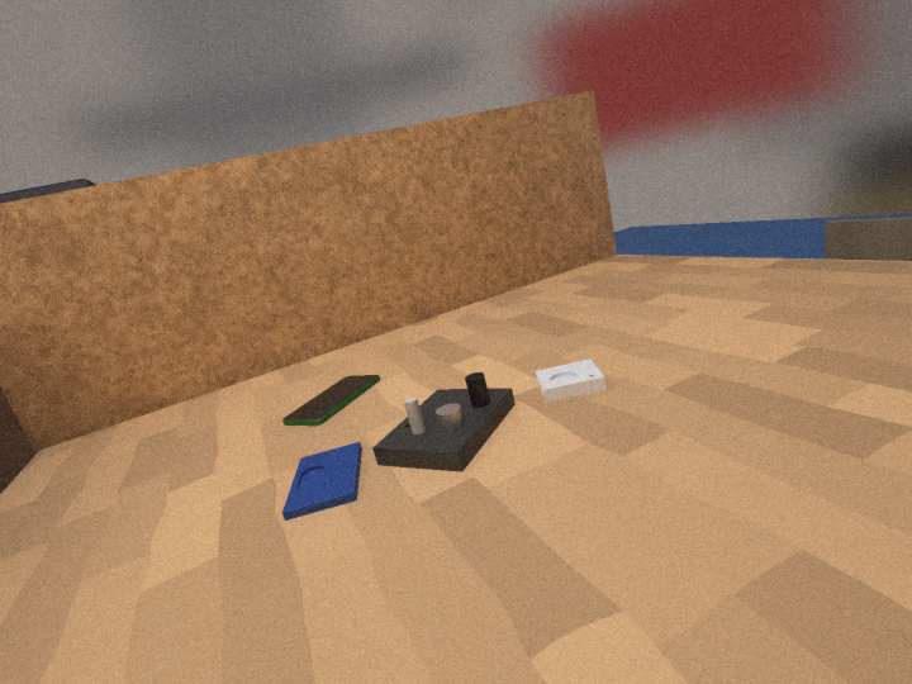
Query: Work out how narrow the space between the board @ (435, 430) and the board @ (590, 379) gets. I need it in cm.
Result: 3.2
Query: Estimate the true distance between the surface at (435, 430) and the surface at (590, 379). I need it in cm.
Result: 17.4
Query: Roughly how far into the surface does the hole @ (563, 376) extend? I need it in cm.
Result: 0.5
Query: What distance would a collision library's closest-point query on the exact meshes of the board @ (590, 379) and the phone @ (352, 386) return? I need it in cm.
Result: 24.7
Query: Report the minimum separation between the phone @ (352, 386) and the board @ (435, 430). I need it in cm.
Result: 14.3
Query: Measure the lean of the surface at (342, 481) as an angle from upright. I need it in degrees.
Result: 90
